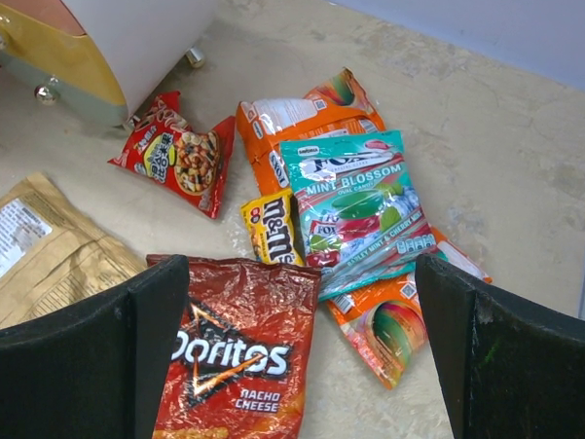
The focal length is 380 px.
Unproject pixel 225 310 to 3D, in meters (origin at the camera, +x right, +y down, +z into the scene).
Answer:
(-0.064, 0.087, 0.368)

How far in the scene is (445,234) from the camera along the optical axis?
42.6 centimetres

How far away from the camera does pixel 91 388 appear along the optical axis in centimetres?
8.3

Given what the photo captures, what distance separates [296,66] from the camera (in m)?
0.513

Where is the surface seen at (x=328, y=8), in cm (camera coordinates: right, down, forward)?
(5.3, -31.0, 55.6)

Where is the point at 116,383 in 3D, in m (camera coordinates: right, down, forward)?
(-0.043, 0.040, 0.094)

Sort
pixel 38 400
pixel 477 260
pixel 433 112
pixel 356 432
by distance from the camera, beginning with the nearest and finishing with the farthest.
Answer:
1. pixel 38 400
2. pixel 356 432
3. pixel 477 260
4. pixel 433 112

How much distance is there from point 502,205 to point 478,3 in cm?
27.1

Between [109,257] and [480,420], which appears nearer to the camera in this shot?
[480,420]

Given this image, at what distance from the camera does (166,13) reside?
0.358 metres

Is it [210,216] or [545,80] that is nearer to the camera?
[210,216]

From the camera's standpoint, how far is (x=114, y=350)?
0.093m

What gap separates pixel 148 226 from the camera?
42.6 cm

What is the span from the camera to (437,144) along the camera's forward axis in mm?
471

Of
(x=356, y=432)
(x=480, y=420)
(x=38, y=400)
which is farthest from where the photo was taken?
(x=356, y=432)

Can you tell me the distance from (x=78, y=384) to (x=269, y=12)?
1.898ft

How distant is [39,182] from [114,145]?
9.0 cm

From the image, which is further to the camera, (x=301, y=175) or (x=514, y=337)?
(x=301, y=175)

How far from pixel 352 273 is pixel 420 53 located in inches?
13.68

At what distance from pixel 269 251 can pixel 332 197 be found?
84 mm

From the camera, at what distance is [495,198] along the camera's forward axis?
17.48 inches

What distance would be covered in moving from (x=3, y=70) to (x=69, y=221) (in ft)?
0.855

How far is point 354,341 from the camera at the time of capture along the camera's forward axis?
1.212ft
